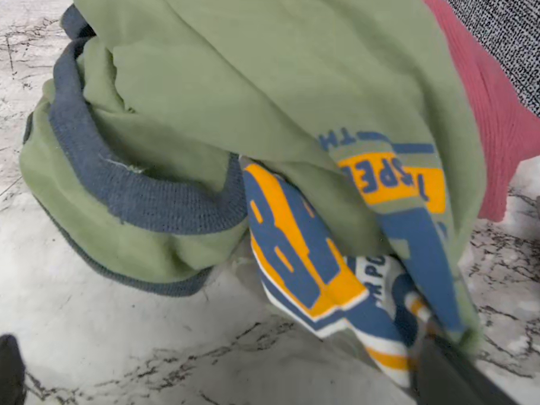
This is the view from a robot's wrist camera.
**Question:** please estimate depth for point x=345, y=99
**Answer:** ~11.0 cm

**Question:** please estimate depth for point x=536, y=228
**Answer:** ~23.7 cm

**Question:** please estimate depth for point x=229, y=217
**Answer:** ~13.7 cm

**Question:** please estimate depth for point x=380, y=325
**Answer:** ~10.8 cm

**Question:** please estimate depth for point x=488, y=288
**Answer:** ~21.4 cm

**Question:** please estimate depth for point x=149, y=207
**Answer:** ~13.2 cm

